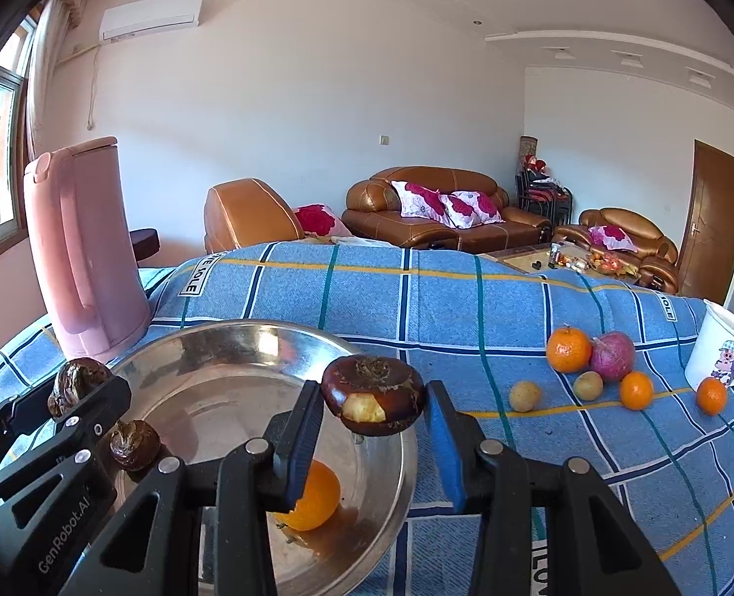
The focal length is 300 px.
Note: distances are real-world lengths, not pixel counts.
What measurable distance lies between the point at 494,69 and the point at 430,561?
14.676 ft

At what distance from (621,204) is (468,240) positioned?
2557 millimetres

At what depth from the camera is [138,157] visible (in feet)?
5.03

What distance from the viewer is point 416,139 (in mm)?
2743

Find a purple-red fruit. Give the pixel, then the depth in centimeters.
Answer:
(613,355), 20.6 centimeters

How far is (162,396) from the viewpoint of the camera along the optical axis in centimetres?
19.7

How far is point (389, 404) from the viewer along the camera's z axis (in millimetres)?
100

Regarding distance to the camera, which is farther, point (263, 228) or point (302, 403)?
point (263, 228)

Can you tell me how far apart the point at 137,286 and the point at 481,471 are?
37.1 centimetres

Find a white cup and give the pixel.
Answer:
(723, 350)

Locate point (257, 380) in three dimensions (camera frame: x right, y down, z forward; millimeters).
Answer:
(-90, 66, 230)

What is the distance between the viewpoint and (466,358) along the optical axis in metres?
0.27

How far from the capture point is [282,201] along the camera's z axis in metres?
1.22

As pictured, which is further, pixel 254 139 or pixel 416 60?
pixel 416 60

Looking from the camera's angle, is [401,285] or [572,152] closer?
[401,285]

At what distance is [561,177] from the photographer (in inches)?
129.80

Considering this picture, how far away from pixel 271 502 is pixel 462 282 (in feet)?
0.91

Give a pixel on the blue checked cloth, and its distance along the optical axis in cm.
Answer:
(466, 306), 29.0 cm

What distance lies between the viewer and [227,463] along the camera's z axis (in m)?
0.06

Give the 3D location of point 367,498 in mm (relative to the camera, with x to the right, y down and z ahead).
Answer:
(0, 110, 141)
